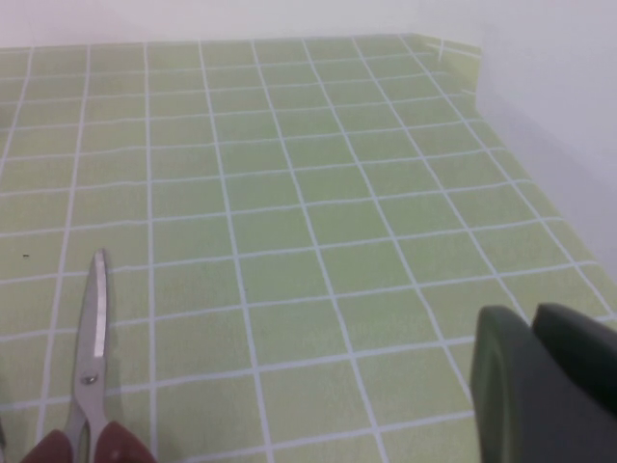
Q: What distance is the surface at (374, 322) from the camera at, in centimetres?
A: It's roughly 33.2 cm from the lens.
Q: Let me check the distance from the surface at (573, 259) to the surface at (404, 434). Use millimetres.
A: It's about 179 mm.
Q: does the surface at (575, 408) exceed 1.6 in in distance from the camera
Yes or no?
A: Yes.
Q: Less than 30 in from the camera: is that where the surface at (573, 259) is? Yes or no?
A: Yes.
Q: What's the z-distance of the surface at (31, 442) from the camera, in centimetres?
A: It's 27.0 cm away.
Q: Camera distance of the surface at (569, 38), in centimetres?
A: The camera is 54.7 cm from the surface at (569, 38).
